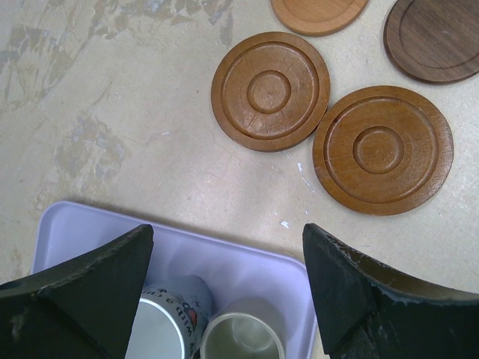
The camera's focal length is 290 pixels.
[request] Would the fingertips stop short of the lavender tray at 224,253 with the gripper advancing 4 cm?
[reply] yes
[request] The grey-green cup at 242,341 is where the printed white cup at 161,321 has to end up. Which way does it move, left or right?
[reply] right
[request] the spot where the grey-green cup at 242,341 is: what camera-relative move (left/right, up/down, forward/back) gets the lavender tray at 224,253 there? In centimeters, please.
[reply] right by 1.7 cm, down by 7.8 cm, back by 1.2 cm
[request] To land on the lavender tray at 224,253, should the printed white cup at 161,321 move up or down on screen?
[reply] up
